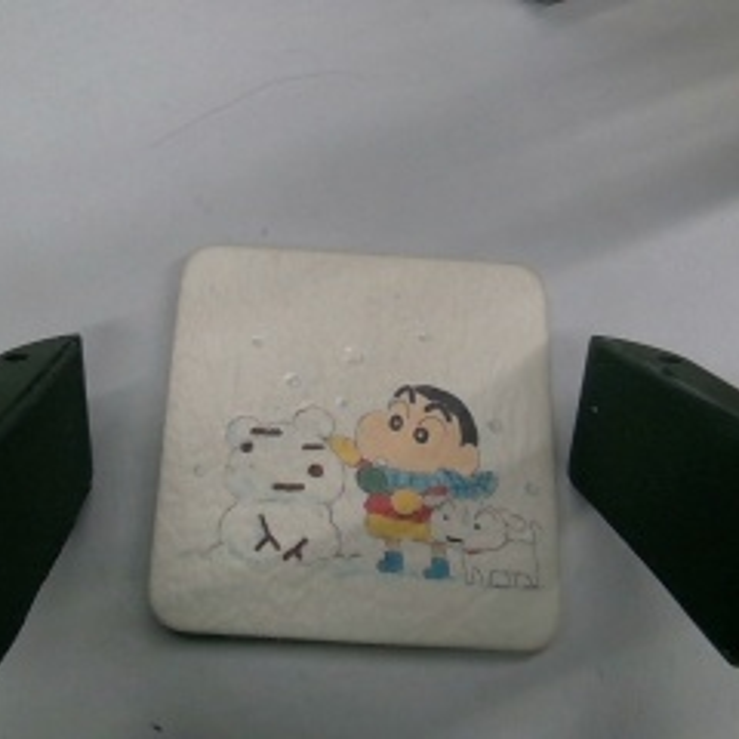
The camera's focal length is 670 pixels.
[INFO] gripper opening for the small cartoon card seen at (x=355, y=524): 5.9 centimetres
